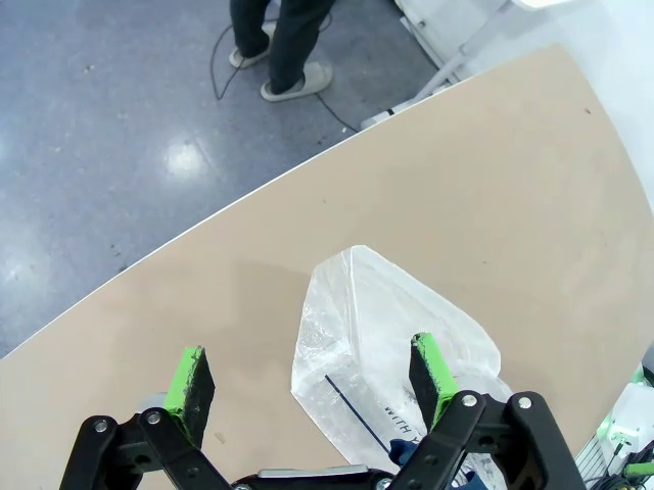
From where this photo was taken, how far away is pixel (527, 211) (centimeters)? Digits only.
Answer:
44.9
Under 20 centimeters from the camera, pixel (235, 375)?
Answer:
No.
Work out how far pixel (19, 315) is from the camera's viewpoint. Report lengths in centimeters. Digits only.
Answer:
102.0
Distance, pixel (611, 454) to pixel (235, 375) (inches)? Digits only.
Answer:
35.9
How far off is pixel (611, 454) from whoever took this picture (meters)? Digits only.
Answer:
0.606
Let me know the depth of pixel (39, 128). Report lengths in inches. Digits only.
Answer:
42.8
